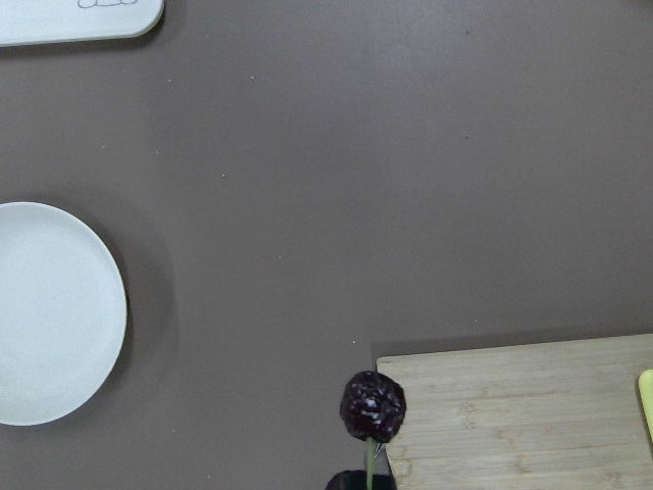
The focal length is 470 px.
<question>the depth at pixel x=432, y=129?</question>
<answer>About 42.5 centimeters.</answer>
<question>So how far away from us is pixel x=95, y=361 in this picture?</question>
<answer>About 43.4 centimeters.</answer>
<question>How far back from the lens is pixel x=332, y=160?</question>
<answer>About 43.1 centimeters.</answer>
